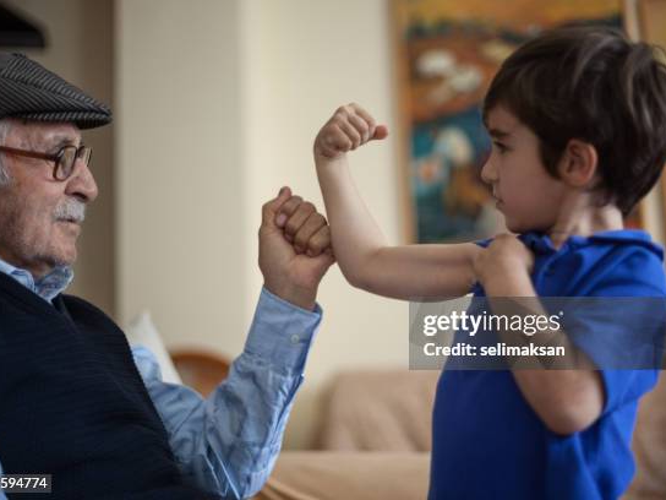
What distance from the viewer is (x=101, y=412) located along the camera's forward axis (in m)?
1.06

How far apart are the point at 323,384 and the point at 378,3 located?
1.66 metres

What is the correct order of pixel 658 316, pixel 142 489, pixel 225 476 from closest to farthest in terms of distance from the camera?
pixel 658 316
pixel 142 489
pixel 225 476

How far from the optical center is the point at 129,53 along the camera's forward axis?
3.30 metres

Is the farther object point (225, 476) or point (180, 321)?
point (180, 321)

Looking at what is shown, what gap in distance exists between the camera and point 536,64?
90 centimetres

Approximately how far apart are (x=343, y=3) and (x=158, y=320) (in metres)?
1.58

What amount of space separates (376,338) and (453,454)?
233 cm

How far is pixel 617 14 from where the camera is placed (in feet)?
10.2

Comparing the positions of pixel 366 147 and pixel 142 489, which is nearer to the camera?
pixel 142 489

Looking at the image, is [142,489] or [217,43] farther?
[217,43]

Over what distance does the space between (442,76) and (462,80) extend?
0.28 ft

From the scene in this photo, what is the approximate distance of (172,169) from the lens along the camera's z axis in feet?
10.6

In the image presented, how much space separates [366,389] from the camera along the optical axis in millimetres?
3024

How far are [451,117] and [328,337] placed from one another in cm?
106

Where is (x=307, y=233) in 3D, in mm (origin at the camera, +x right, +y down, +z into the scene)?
(-40, -26, 1230)

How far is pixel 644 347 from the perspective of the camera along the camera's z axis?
0.85 m

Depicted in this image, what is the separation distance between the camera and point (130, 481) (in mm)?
1057

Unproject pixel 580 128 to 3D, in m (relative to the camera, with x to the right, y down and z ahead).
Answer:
(0.28, -0.14, 0.87)

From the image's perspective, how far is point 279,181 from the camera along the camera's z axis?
3.40 m

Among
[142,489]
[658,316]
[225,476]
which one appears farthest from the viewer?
[225,476]

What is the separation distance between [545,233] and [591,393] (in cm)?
22

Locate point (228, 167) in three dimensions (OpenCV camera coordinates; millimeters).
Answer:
(-426, -336, 3171)
